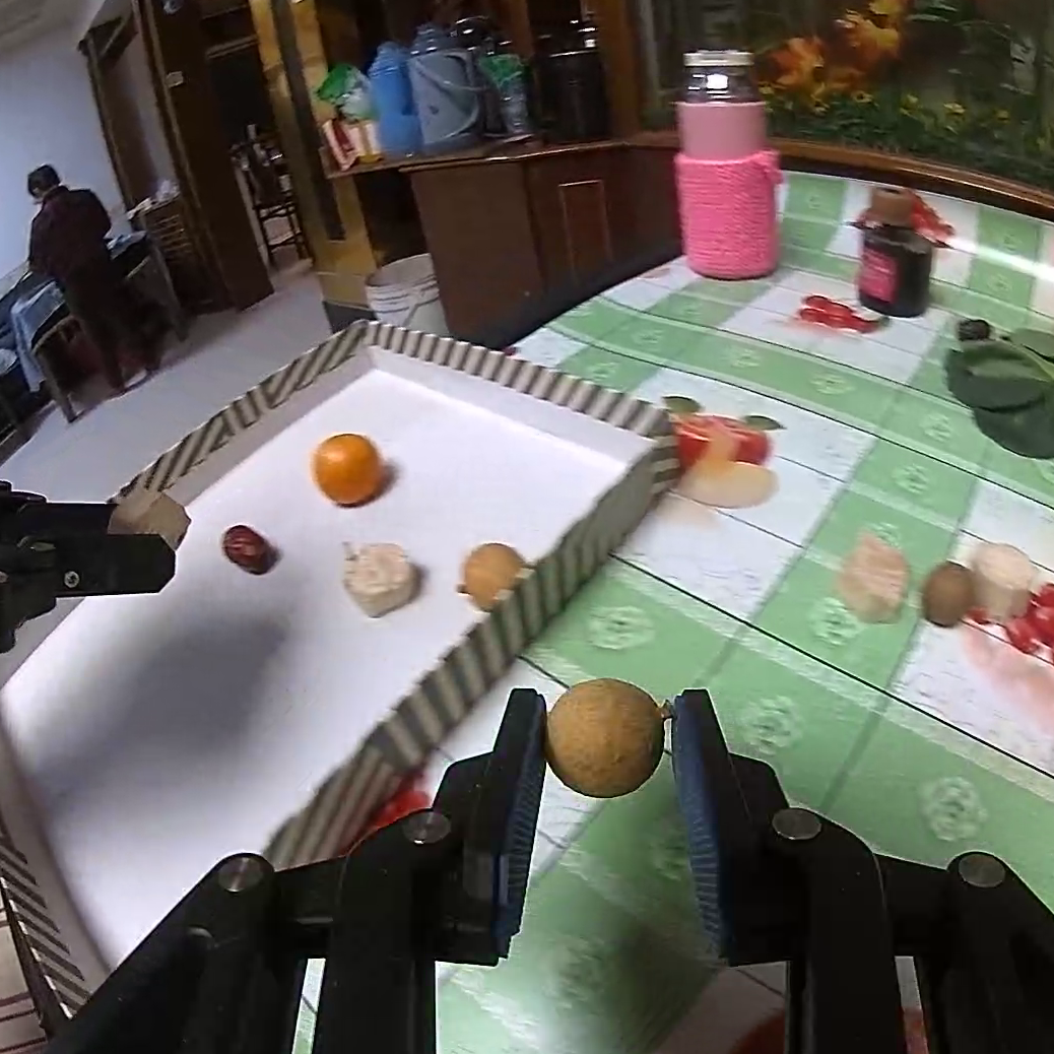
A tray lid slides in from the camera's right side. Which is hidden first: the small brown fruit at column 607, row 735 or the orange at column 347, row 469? the small brown fruit
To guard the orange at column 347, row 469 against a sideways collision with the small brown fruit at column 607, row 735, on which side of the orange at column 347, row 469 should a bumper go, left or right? right
